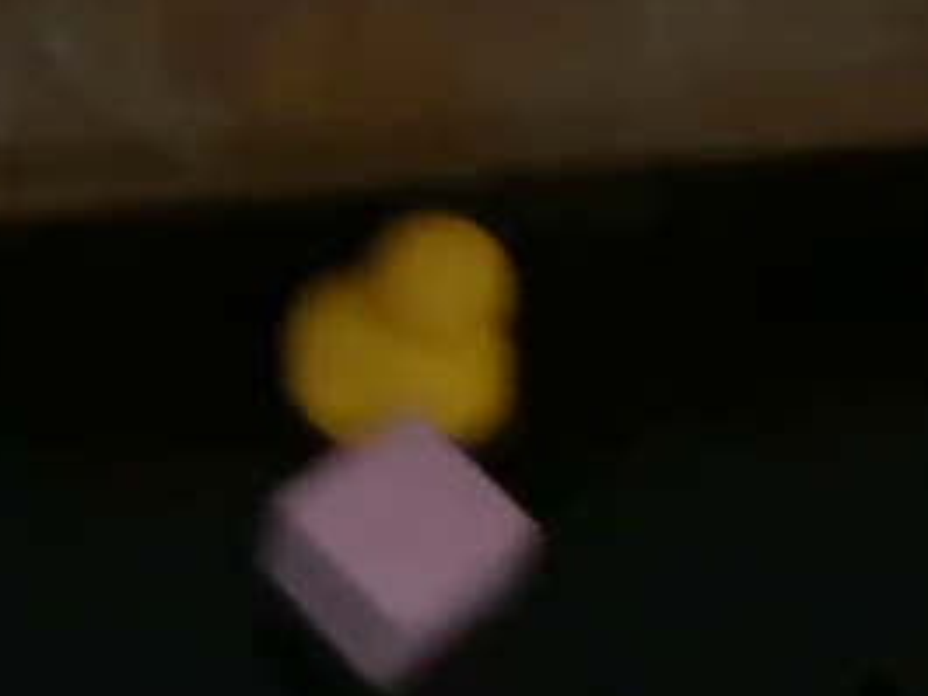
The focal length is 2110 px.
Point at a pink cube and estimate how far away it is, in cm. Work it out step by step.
Pixel: (393, 543)
Opposite edges: (309, 621), (477, 467)
Apparent size = √((477 - 309)² + (621 - 467)²) = 228 px
Actual size ≈ 4.7 cm
Distance = focal length × actual size / apparent size = 2110 × 4.7 / 228 = 43.5 cm
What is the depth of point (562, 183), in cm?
51.0
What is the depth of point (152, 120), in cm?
46.6
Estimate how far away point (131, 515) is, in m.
0.455
